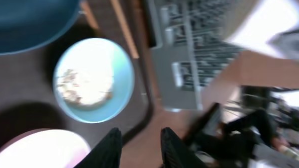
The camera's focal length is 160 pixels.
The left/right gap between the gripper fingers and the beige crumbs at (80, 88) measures 9 cm to the left.
